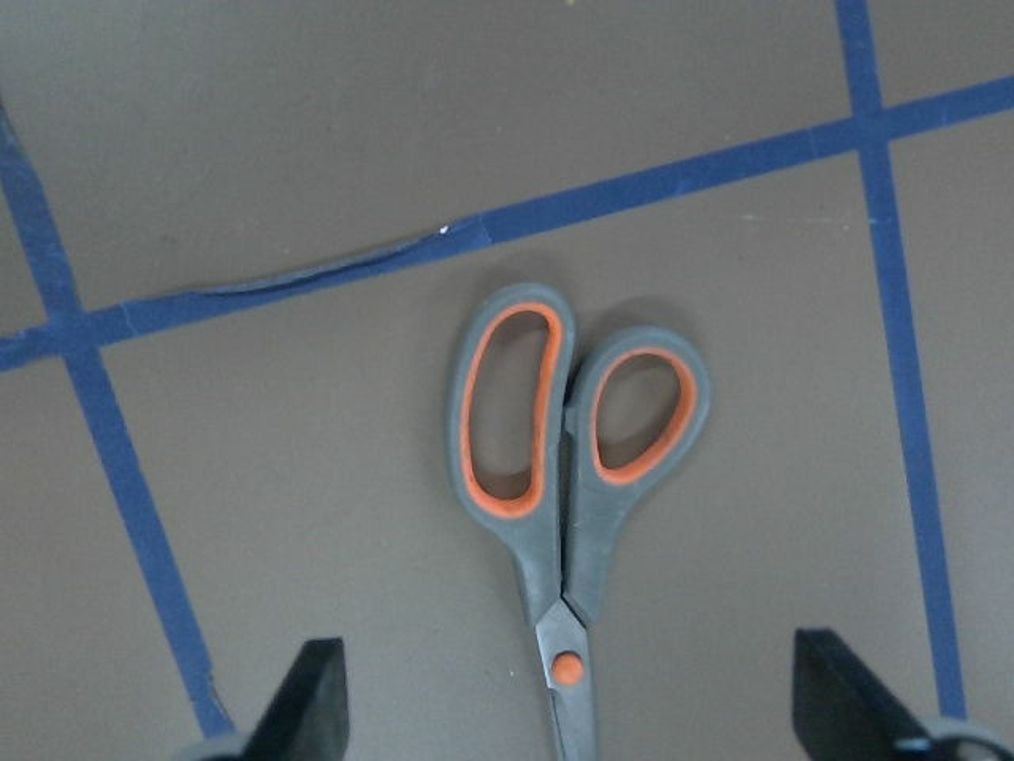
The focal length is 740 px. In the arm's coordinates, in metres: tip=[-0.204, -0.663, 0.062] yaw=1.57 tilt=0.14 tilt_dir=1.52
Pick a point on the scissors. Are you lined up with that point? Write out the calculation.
Scissors: at (561, 547)
Going straight down, the gripper lands at: (523, 556)
Gap right in the image ≈ 0.012 m
Gap up in the image ≈ 0.001 m
Image right, in the arm's axes = (cos(yaw), sin(yaw)) = (cos(1.57), sin(1.57)) = (0.001, 1.000)
Image up, in the arm's axes = (-sin(yaw), cos(yaw)) = (-1.000, 0.001)
Move = gap right × image right + gap up × image up = 0.012 × (0.001, 1.000) + 0.001 × (-1.000, 0.001) = (-0.001, 0.012) m
New position = tip + move = (-0.204, -0.663) + (-0.001, 0.012) = (-0.205, -0.651) m
Length of the move = √((-0.001)² + 0.012²) = 0.012 m
Lined up (within 0.02 m)? 0.012 < 0.02, so yes
